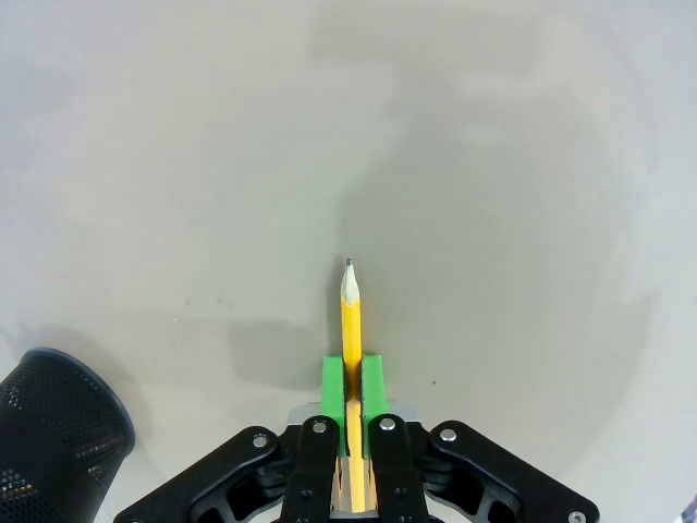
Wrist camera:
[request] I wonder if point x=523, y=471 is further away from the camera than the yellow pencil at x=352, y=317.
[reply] No.
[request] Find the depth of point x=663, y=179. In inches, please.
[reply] ~5.3 inches.
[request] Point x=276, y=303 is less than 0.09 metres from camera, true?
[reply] No.
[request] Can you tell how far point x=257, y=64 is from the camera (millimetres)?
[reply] ~120 millimetres.
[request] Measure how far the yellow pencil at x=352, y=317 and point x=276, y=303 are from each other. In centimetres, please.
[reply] ~3.1 centimetres.
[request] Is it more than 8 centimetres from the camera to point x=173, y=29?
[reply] Yes.
